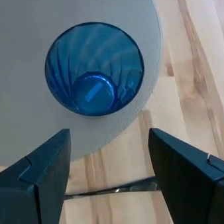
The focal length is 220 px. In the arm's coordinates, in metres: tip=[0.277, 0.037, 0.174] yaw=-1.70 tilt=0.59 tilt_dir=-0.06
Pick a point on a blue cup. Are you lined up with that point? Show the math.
Blue cup: pixel (94, 68)
Spot straight below the gripper: (109, 148)
Offset right in the image ≈ -0.019 m
Offset up in the image ≈ 0.106 m
Image right, in the arm's axes = (cos(yaw), sin(yaw)) = (cos(-1.70), sin(-1.70)) = (-0.129, -0.992)
Image up, in the arm's axes = (-sin(yaw), cos(yaw)) = (0.992, -0.129)
Move = offset right × image right + offset up × image up = -0.019 × (-0.129, -0.992) + 0.106 × (0.992, -0.129) = (0.108, 0.005) m
Goal = tip + move = (0.277, 0.037) + (0.108, 0.005) = (0.385, 0.042) m
Length of the move = √(0.108² + 0.005²) = 0.108 m
Lined up (within 0.02 m)? 0.108 ≥ 0.02, so no
